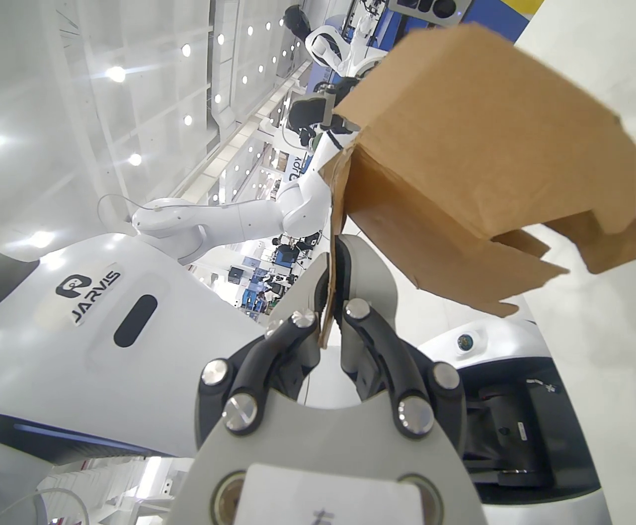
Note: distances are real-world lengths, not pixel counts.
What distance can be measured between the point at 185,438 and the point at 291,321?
34.6cm

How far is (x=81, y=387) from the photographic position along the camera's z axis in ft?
0.71

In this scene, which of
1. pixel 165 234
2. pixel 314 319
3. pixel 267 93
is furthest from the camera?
pixel 267 93

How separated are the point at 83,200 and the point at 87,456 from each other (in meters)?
4.95

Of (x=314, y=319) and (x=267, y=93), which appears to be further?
(x=267, y=93)

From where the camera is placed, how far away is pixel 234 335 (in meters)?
0.38

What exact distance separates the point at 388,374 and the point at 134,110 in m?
5.46

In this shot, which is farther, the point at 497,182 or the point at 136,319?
the point at 136,319

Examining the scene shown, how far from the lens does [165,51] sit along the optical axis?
3762 millimetres

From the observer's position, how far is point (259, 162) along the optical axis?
249.30 inches

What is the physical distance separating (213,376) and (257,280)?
5.39m

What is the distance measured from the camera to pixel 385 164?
0.11 meters

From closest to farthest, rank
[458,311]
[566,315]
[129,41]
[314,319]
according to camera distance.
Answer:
[314,319] < [566,315] < [458,311] < [129,41]

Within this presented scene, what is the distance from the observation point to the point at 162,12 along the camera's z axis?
3.38m

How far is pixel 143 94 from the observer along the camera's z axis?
375.3 cm

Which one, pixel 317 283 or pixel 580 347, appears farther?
pixel 580 347

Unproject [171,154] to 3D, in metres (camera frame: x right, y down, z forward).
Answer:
(-3.252, -2.100, 4.851)

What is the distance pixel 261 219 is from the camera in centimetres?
52.3

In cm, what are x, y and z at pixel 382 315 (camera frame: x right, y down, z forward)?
(2.2, 2.4, 9.1)

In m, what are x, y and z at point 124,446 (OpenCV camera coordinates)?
(-0.236, 0.225, 0.251)

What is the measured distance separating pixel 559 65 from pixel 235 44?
6.88 m

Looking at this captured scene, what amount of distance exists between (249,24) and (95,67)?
371.3 centimetres

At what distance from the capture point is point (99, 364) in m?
0.23
